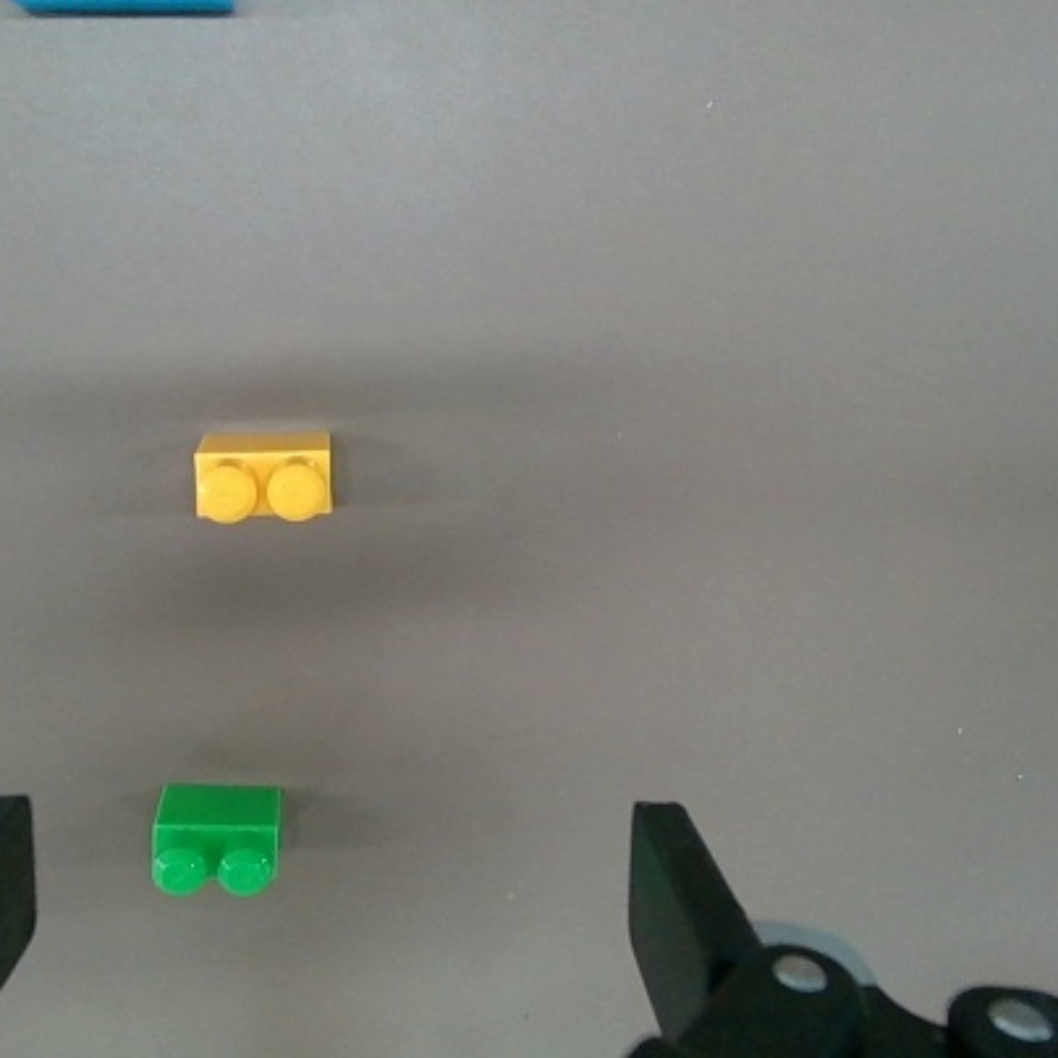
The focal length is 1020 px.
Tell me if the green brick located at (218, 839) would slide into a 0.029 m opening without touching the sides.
nope

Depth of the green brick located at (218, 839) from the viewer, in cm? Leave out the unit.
51

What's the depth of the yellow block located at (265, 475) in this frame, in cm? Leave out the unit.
47

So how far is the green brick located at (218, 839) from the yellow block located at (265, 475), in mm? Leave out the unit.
192

